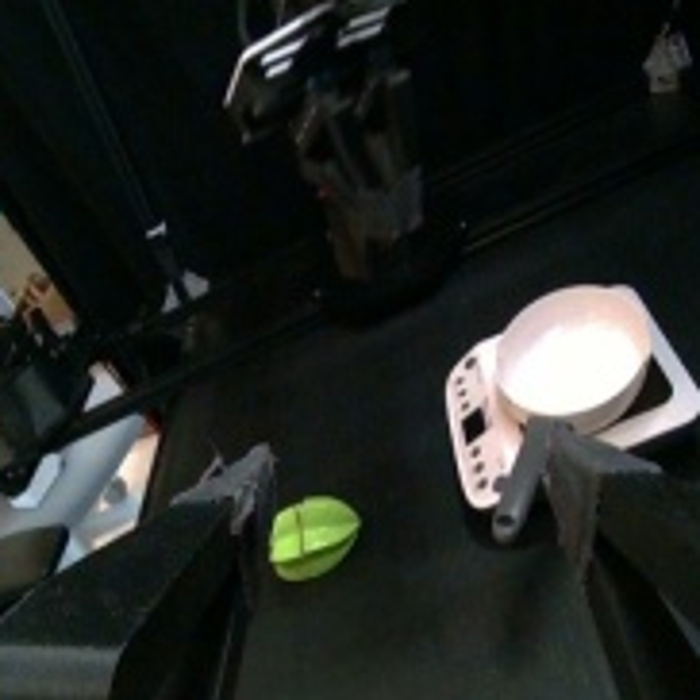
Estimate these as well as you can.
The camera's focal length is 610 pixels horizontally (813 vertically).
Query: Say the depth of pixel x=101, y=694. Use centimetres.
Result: 7 centimetres
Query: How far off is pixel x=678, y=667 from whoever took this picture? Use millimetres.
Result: 105 millimetres
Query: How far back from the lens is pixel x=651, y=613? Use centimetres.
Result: 11 centimetres
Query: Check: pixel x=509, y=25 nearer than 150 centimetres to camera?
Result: Yes
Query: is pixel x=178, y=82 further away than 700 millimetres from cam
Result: Yes
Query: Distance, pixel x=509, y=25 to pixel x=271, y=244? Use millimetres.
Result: 399 millimetres
